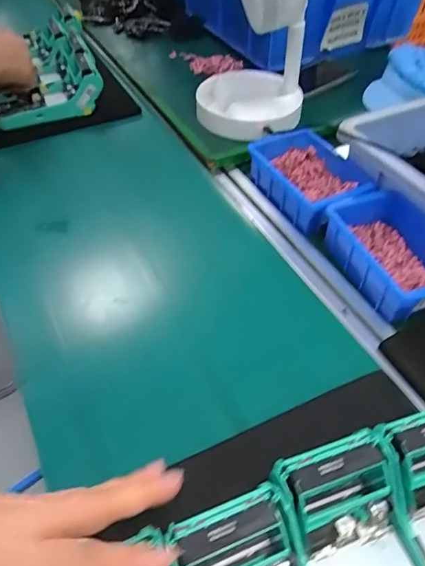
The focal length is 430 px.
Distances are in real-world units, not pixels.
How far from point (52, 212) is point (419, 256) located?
2.019 ft

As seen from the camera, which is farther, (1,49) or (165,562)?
(1,49)

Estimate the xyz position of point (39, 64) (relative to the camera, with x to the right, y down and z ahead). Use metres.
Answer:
(-0.301, -0.380, 0.755)

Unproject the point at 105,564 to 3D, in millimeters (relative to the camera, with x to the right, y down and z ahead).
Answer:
(-53, 140, 215)

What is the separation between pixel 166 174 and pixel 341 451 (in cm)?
63.7

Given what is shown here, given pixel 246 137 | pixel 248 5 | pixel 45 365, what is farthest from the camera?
pixel 45 365

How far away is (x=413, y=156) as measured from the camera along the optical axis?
0.57 meters

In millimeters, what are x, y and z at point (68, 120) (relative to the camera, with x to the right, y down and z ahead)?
(-221, -250, 665)

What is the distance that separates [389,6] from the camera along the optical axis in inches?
28.36

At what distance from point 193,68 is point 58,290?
1.857 feet

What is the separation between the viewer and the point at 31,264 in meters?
0.91

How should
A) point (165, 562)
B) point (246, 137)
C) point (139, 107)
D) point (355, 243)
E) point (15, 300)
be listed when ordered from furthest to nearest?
point (15, 300) > point (139, 107) > point (246, 137) > point (355, 243) > point (165, 562)

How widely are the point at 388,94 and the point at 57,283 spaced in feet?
2.48

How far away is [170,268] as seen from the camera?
1008 mm

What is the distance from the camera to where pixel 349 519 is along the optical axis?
0.29 metres

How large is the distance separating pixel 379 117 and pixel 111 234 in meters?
0.56

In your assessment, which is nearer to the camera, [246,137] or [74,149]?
[246,137]

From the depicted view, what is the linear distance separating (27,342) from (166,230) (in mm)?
467

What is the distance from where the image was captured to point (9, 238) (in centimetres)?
81.2

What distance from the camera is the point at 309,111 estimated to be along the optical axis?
2.194 ft

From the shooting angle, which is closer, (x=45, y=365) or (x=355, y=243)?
(x=355, y=243)

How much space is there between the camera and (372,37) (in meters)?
0.77

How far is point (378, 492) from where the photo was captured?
27.8 cm
